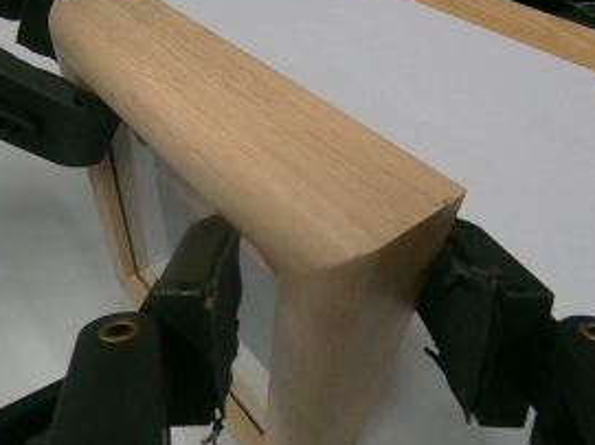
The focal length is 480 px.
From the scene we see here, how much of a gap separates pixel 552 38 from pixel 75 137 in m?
0.391

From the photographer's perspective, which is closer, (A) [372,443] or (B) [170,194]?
(B) [170,194]

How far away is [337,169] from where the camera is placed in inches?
3.08

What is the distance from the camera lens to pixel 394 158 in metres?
0.082

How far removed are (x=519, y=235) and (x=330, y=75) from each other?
16.5cm

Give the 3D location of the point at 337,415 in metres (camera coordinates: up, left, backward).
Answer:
(-0.040, -0.008, -0.099)

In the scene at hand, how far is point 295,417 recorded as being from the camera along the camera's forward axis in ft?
0.308

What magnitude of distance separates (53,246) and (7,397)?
75mm

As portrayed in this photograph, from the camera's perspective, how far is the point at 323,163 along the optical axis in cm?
7.9

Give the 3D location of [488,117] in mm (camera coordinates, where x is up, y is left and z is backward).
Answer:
(63, -114, -290)

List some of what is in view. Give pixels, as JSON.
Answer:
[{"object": "recessed pale panel", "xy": [257, 301]}]

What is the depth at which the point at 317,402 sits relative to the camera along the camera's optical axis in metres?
0.090

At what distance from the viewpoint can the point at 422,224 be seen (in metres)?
0.074

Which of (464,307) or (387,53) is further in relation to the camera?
(387,53)

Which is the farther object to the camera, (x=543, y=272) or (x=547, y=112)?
(x=547, y=112)

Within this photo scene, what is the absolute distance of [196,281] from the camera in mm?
70

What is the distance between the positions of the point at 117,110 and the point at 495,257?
3.12 inches

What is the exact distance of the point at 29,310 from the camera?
20.6 centimetres
